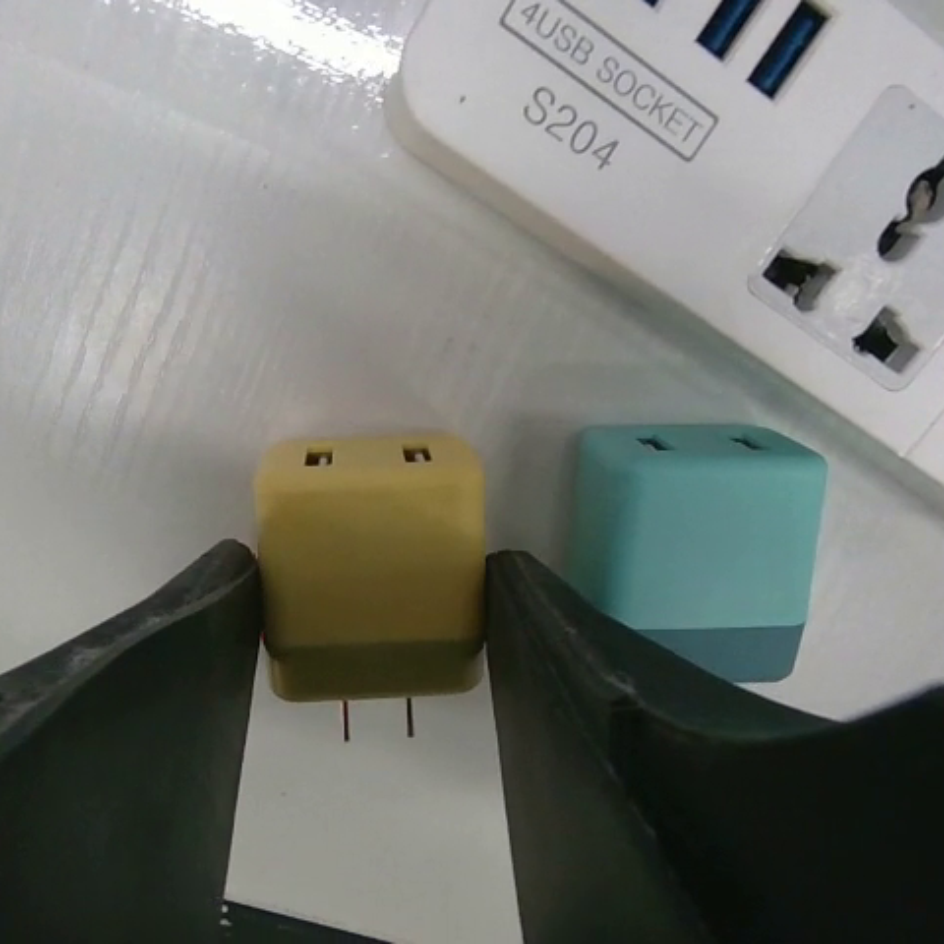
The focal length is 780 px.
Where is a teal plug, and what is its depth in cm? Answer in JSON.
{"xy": [701, 547], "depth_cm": 13.7}
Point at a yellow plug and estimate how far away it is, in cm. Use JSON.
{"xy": [368, 561], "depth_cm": 13.2}
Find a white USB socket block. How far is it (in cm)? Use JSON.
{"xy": [744, 140], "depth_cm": 11.0}
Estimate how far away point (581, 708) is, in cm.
7.7
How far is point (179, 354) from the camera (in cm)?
14.6
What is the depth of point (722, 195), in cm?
11.2
